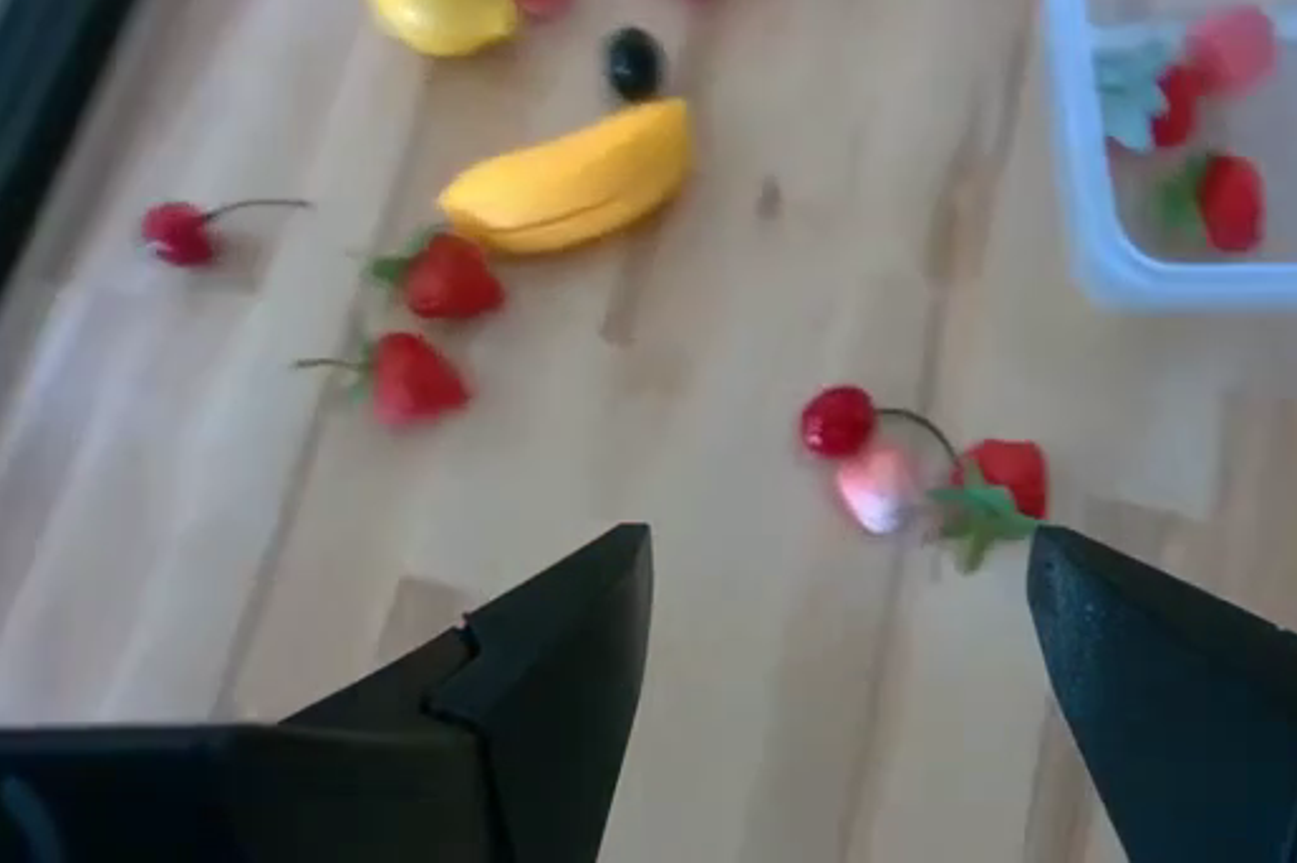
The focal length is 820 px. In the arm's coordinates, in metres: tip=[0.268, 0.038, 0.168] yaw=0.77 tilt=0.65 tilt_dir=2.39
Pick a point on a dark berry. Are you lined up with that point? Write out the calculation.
Dark berry: at (629, 46)
Spot straight below the gripper: (820, 626)
Gap right in the image ~ -0.067 m
Gap up in the image ~ 0.205 m
Image right, in the arm's axes = (cos(yaw), sin(yaw)) = (cos(0.77), sin(0.77)) = (0.718, 0.696)
Image up, in the arm's axes = (-sin(yaw), cos(yaw)) = (-0.696, 0.718)
Move = gap right * image right + gap up * image up = -0.067 * (0.718, 0.696) + 0.205 * (-0.696, 0.718) = (-0.191, 0.101) m
Target = tip + move = (0.268, 0.038) + (-0.191, 0.101) = (0.077, 0.139) m
Length of the move = sqrt((-0.191)**2 + 0.101**2) = 0.216 m
Lined up (within 0.02 m)? 0.216 >= 0.02, so no
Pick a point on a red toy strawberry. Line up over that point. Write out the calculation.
Red toy strawberry: at (450, 286)
Spot straight below the gripper: (820, 626)
Gap right in the image ~ -0.125 m
Gap up in the image ~ 0.111 m
Image right, in the arm's axes = (cos(yaw), sin(yaw)) = (cos(0.77), sin(0.77)) = (0.718, 0.696)
Image up, in the arm's axes = (-sin(yaw), cos(yaw)) = (-0.696, 0.718)
Move = gap right * image right + gap up * image up = -0.125 * (0.718, 0.696) + 0.111 * (-0.696, 0.718) = (-0.167, -0.007) m
Target = tip + move = (0.268, 0.038) + (-0.167, -0.007) = (0.101, 0.031) m
Length of the move = sqrt((-0.167)**2 + (-0.007)**2) = 0.167 m
Already lined up (within 0.02 m)? 0.167 >= 0.02, so no
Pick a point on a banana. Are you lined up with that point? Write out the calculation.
Banana: at (551, 195)
Spot straight below the gripper: (820, 626)
Gap right in the image ~ -0.090 m
Gap up in the image ~ 0.140 m
Image right, in the arm's axes = (cos(yaw), sin(yaw)) = (cos(0.77), sin(0.77)) = (0.718, 0.696)
Image up, in the arm's axes = (-sin(yaw), cos(yaw)) = (-0.696, 0.718)
Move = gap right * image right + gap up * image up = -0.090 * (0.718, 0.696) + 0.140 * (-0.696, 0.718) = (-0.162, 0.038) m
Target = tip + move = (0.268, 0.038) + (-0.162, 0.038) = (0.106, 0.076) m
Length of the move = sqrt((-0.162)**2 + 0.038**2) = 0.166 m
Lined up (within 0.02 m)? 0.166 >= 0.02, so no
